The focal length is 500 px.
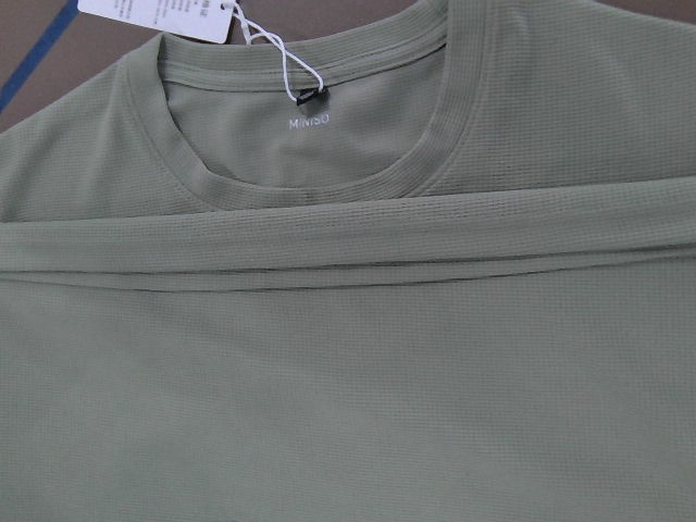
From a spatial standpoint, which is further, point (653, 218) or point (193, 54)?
point (193, 54)

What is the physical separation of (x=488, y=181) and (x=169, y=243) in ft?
0.612

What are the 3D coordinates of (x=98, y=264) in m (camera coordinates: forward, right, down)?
(0.310, -0.155, 0.003)

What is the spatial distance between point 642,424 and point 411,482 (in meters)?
0.124

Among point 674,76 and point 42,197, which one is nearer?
point 674,76

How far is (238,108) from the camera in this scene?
283mm

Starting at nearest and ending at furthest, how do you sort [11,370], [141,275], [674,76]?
[674,76] < [141,275] < [11,370]

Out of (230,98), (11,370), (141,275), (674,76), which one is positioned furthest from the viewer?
(11,370)

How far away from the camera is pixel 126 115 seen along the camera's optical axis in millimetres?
297

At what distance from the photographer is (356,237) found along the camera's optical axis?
275mm

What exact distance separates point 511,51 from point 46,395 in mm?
347

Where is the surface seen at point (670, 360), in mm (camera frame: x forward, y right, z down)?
(251, 160, 51)

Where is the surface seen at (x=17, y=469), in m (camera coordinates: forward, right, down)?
(0.336, -0.223, 0.141)

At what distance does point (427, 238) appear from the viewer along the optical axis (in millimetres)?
267

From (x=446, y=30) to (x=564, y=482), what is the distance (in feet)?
0.801

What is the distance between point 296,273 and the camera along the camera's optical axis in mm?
286

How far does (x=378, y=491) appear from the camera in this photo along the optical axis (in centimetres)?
28.6

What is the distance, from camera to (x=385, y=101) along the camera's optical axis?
268mm

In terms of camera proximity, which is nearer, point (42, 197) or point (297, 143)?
point (297, 143)

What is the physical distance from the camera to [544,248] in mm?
258

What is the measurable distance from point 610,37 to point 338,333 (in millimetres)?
204

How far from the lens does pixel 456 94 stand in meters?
0.260

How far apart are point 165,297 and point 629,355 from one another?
25.9 centimetres
